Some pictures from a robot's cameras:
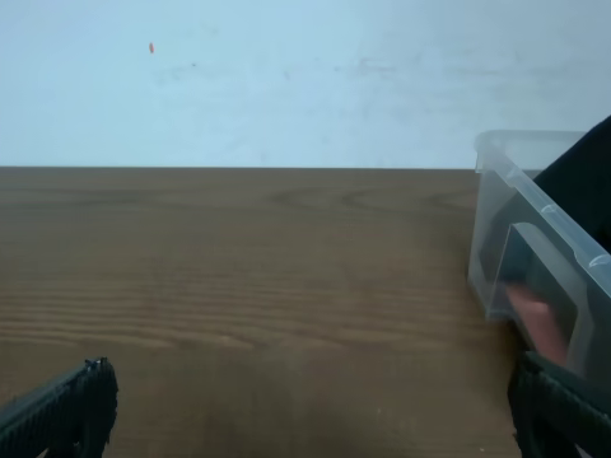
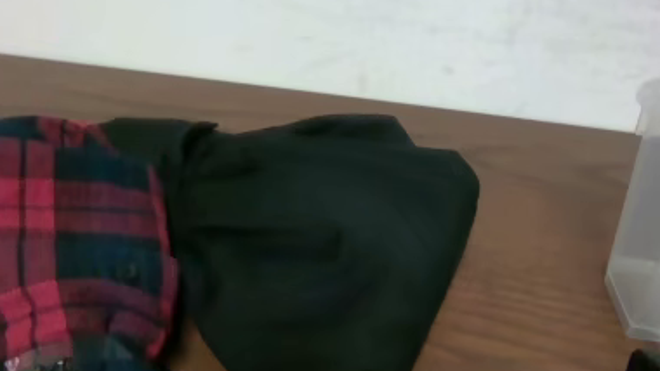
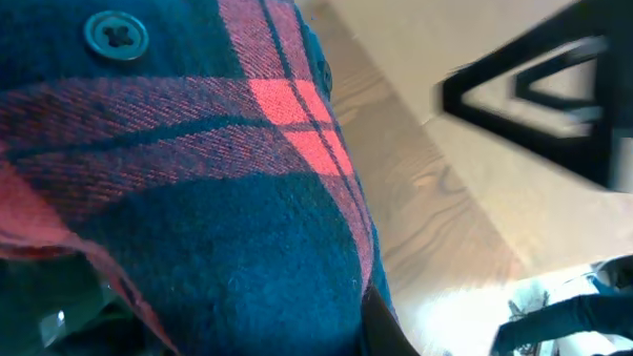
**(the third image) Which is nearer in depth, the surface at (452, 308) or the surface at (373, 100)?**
surface at (452, 308)

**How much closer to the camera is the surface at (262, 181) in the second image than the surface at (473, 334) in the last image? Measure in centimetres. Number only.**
18.9

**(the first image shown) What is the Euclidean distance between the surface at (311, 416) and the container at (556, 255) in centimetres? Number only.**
17.9

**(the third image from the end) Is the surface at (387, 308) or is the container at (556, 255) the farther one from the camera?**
surface at (387, 308)

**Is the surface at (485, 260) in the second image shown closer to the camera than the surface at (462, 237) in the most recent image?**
Yes.

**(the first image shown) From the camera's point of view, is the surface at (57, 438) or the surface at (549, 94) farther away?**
surface at (549, 94)

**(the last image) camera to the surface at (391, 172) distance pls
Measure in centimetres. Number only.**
62.8

